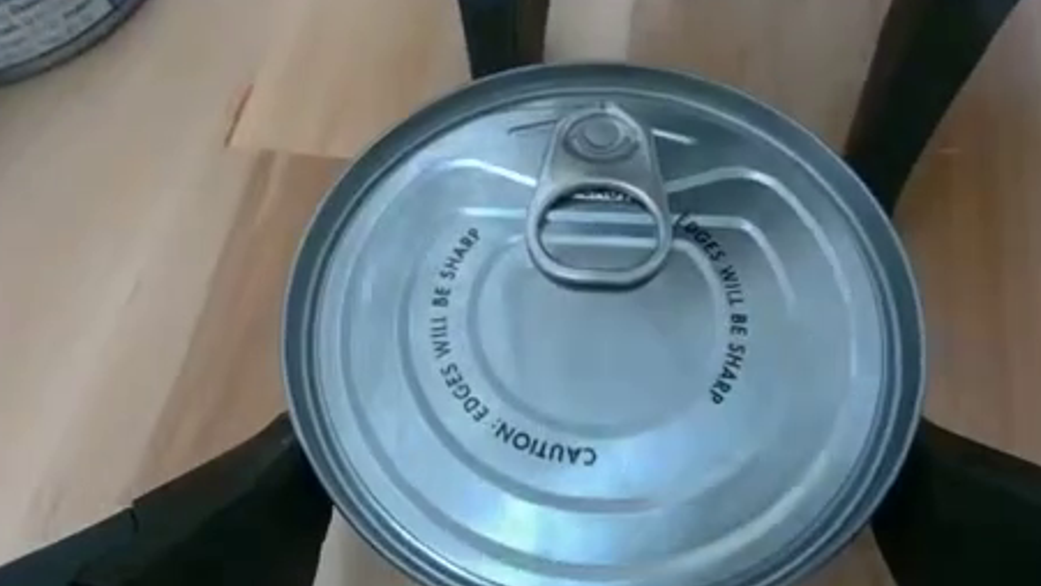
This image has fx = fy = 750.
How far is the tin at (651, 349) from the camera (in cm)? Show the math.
Real size ≈ 8.1 cm
Opposite edges: (285, 349), (922, 349)
Size in pixels = 922 - 285 = 637 px
Distance = focal length × real size / size in pixels = 750 × 8.1 / 637 = 9.5 cm
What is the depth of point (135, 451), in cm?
14.0
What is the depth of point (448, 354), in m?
0.096
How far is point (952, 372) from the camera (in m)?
0.137
